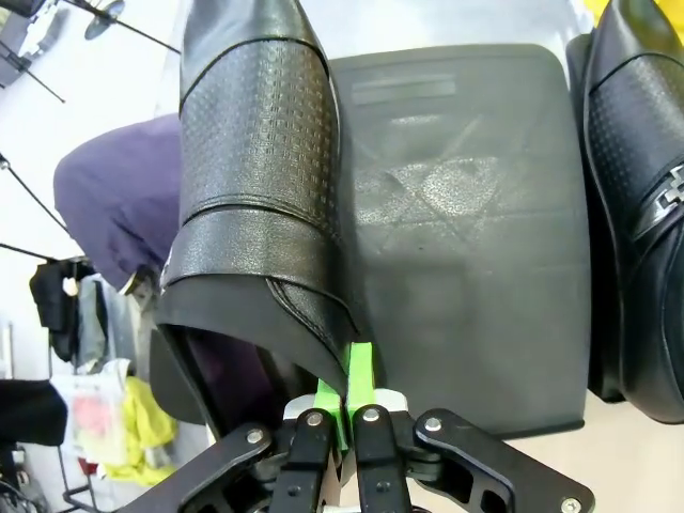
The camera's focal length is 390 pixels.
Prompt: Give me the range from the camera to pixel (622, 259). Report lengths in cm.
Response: 17.3

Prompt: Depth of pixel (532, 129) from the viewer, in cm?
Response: 20.3

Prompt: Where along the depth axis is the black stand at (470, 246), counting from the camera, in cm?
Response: 21.6

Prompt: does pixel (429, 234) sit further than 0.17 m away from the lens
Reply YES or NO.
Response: YES

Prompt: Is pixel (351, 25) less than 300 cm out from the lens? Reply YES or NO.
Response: YES

